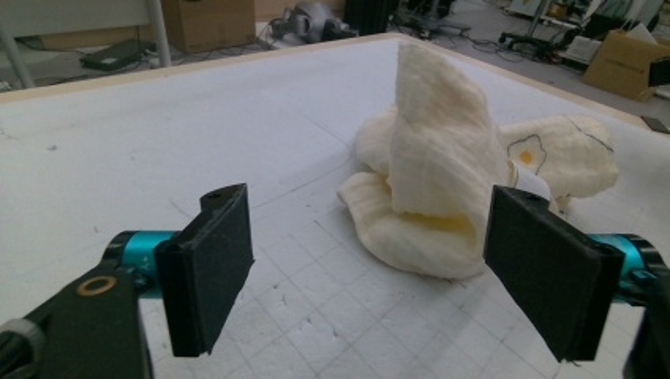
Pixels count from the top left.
Work out how far the surface at (517, 38) is from the camera's viewpoint. Give it in feet. Number only. 10
How distant is the surface at (209, 171) from the surface at (517, 38) in feet? Number only. 12
Is the distance from the camera to the surface at (613, 68) smaller than the distance from the camera to the surface at (323, 297)? True or false? False.
